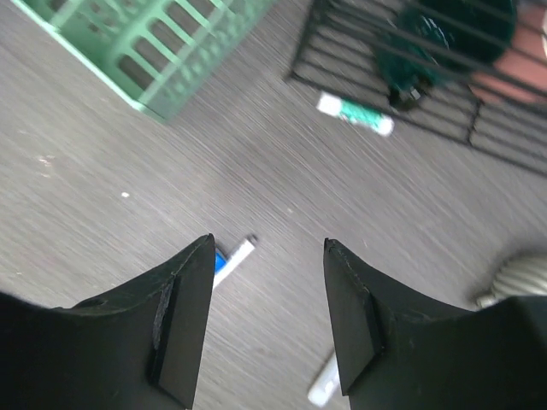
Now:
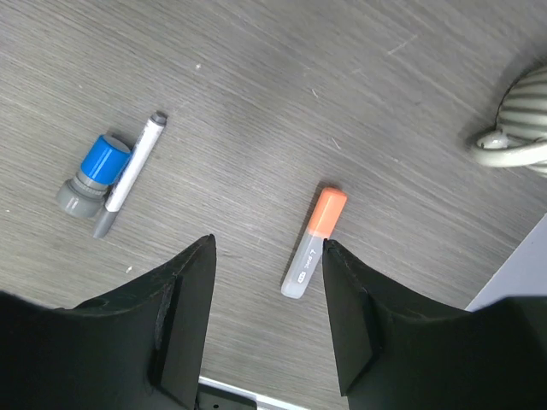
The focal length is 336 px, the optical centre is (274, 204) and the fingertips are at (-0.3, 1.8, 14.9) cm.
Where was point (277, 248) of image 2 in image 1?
[312, 358]
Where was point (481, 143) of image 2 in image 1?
[479, 302]
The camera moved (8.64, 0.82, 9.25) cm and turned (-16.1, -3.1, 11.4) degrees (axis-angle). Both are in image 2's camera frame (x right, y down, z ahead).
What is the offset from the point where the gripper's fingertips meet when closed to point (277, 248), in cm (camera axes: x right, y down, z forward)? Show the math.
In image 1: (312, 358)
Lens distortion: small
With the camera's turn undone = (312, 358) rotated by (16.1, 3.1, -11.4) degrees = (346, 245)
Disparity in x = 346 - 277 = 69 px
Pixels from centre = 346 - 274 = 72 px
Depth = (focal length · move right - pixels from centre · move ahead) / disparity = (336 · 8.64 - 72 · 9.25) / 69 = (2903.04 - 666) / 69 = 2237.04 / 69 = 32.4 cm
Right of the camera = (x - centre x) · depth / focal length = (277 - 274) · 32.4 / 336 = 0.3 cm
Down from the camera = (y - centre y) · depth / focal length = (248 - 204) · 32.4 / 336 = 4.2 cm
From the fingertips = (right, down, depth) - fingertips = (0.3, 4.2, 32.4) - (-0.3, 1.8, 14.9) = (0.6, 2.4, 17.5) cm
If I closed now, would that point be between the fingertips? no
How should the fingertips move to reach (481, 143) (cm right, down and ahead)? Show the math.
In image 1: (479, 302)
Lens distortion: small
With the camera's turn undone = (479, 302) rotated by (16.1, 3.1, -11.4) degrees = (506, 163)
Disparity in x = 506 - 481 = 25 px
Pixels from centre = 506 - 274 = 232 px
Depth = (focal length · move right - pixels from centre · move ahead) / disparity = (336 · 8.64 - 232 · 9.25) / 25 = (2903.04 - 2146) / 25 = 757.04 / 25 = 30.3 cm
Right of the camera ≈ 18.9 cm
Down from the camera ≈ -5.6 cm
From the fingertips = (right, down, depth) - fingertips = (18.9, -5.6, 30.3) - (-0.3, 1.8, 14.9) = (19.2, -7.4, 15.4) cm
If I closed now, would that point be between the fingertips? no
